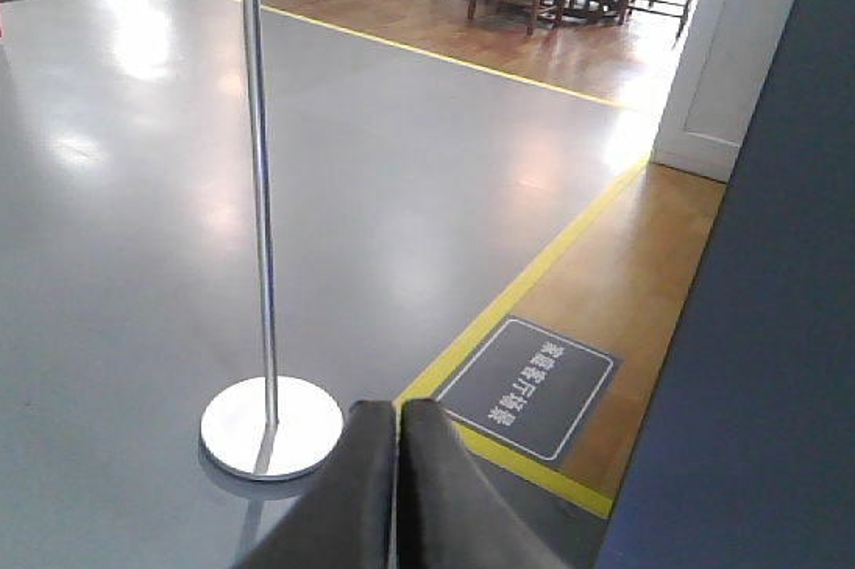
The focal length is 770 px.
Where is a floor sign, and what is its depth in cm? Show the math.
Position in the image: (529, 387)
Edge pixels: (470, 357), (586, 414)
Apparent span = √((586 - 470)² + (414 - 357)²) = 129 px
True span ≈ 29.1 cm
Depth = focal length × true span / apparent span = 770 × 29.1 / 129 = 173.7 cm
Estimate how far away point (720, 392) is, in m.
0.555
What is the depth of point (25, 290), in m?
1.895
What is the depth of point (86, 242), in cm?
210.8
